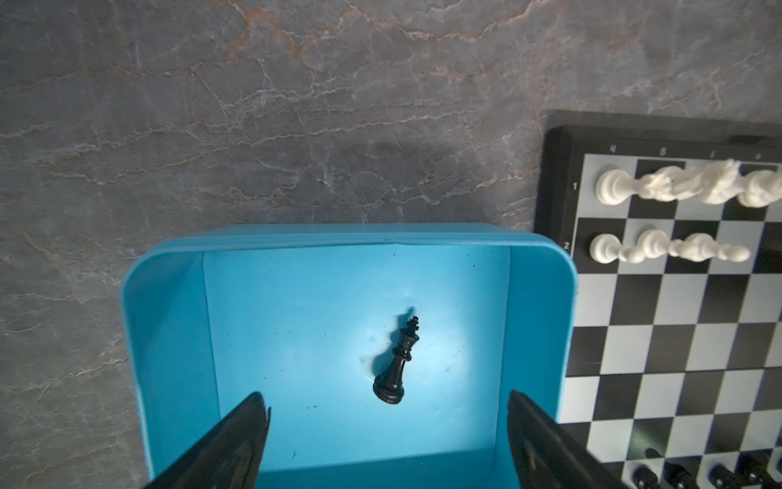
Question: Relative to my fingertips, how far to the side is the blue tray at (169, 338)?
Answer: Roughly 0.098 meters left for the blue tray.

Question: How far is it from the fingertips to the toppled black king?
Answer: 0.073 meters from the fingertips.

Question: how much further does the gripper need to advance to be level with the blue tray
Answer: Estimated 0.034 meters.

